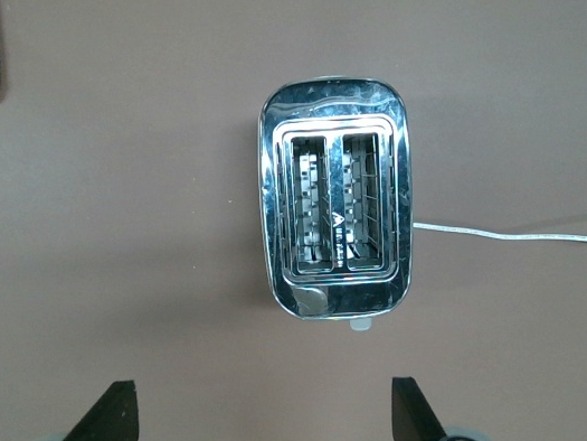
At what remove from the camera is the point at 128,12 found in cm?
59.4

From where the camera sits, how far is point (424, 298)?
0.630 m

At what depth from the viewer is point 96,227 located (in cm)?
62.8

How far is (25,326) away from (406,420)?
687 millimetres

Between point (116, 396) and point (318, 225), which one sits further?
point (318, 225)

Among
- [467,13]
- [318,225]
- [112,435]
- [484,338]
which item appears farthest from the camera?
[484,338]

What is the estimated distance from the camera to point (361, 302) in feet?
1.482

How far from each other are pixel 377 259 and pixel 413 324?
0.224 meters

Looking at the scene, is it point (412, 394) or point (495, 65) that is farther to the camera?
point (495, 65)

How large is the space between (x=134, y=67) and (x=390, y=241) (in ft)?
1.398

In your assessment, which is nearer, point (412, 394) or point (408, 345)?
point (412, 394)

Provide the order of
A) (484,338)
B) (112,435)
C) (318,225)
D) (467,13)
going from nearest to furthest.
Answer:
(112,435), (318,225), (467,13), (484,338)

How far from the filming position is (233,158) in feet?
2.013

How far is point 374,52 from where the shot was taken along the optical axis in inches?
23.36

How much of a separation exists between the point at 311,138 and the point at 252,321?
0.320 meters

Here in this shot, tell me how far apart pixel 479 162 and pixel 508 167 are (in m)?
0.042

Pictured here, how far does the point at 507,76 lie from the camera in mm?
592

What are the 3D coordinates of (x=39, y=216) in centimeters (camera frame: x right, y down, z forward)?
(-37.1, -0.6, 62.8)

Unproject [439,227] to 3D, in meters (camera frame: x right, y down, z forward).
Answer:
(0.209, 0.010, 0.617)

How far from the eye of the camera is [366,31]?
1.937ft

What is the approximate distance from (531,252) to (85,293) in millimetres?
656

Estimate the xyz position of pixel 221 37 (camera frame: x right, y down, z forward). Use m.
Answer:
(-0.098, -0.250, 0.595)

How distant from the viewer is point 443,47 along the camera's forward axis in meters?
0.590
